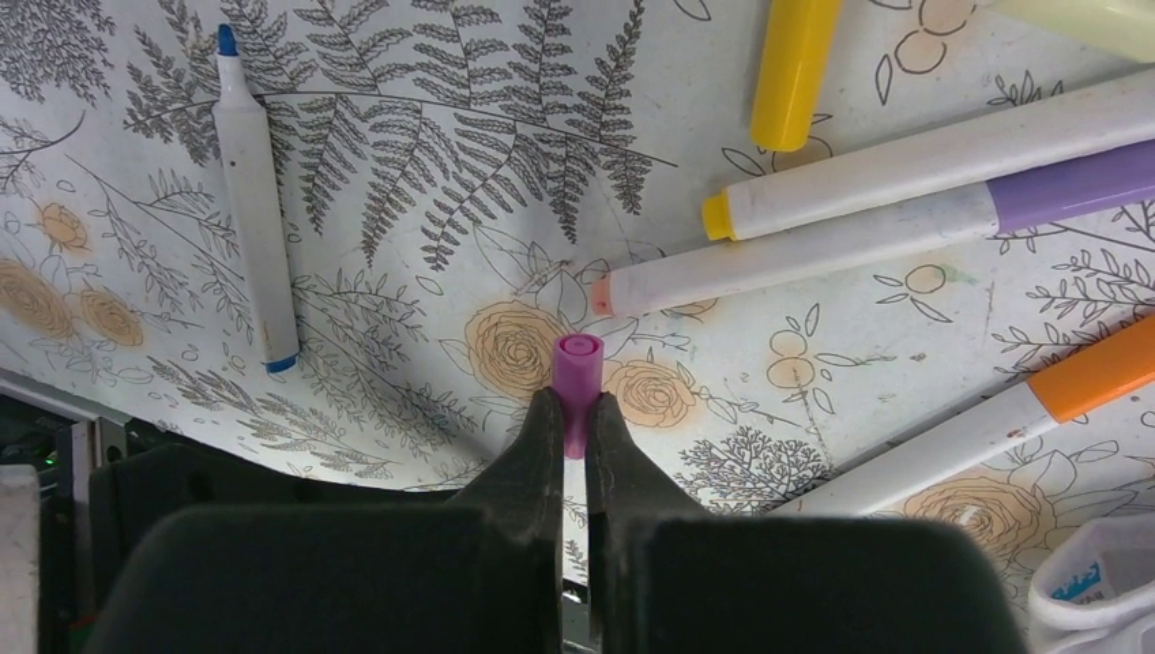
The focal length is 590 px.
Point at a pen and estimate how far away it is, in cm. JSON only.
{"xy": [239, 115], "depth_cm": 15.4}
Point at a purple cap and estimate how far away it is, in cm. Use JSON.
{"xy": [1068, 190], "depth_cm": 11.4}
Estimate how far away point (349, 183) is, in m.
0.167
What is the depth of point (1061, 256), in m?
0.130
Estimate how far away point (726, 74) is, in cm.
12.7
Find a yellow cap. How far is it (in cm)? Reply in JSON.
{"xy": [715, 207], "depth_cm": 13.6}
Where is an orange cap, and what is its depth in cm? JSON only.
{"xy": [1109, 371], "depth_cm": 13.4}
